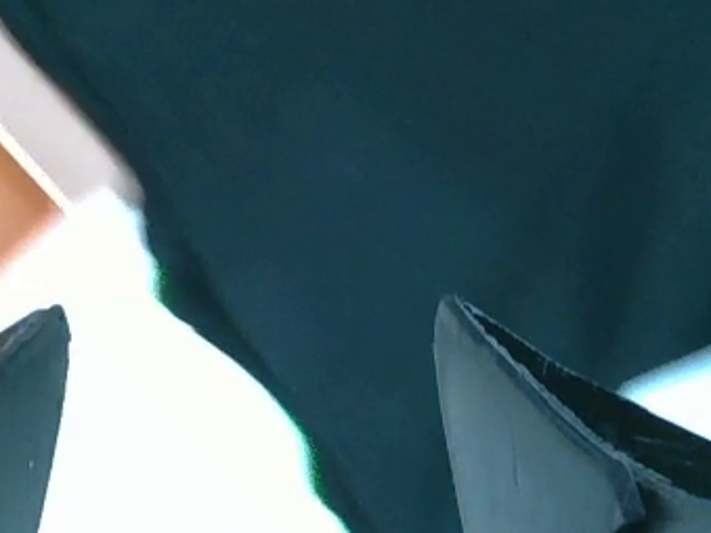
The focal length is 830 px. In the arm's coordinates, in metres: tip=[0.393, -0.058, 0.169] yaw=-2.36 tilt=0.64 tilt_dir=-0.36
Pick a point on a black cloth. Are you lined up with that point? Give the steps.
Black cloth: pixel (519, 15)
Going straight down, the gripper lands at: (377, 152)
Gap right in the picture ≈ 0.042 m
Gap up in the picture ≈ 0.045 m
Picture right, in the arm's axes = (cos(yaw), sin(yaw)) = (cos(-2.36), sin(-2.36)) = (-0.710, -0.704)
Picture up, in the arm's axes = (-sin(yaw), cos(yaw)) = (0.704, -0.710)
Move = gap right × picture right + gap up × picture up = 0.042 × (-0.710, -0.704) + 0.045 × (0.704, -0.710) = (0.002, -0.062) m
Target = tip + move = (0.393, -0.058) + (0.002, -0.062) = (0.395, -0.120) m
Length of the move = √(0.002² + (-0.062)²) = 0.062 m
Lined up (within 0.02 m)? 0.062 ≥ 0.02, so no
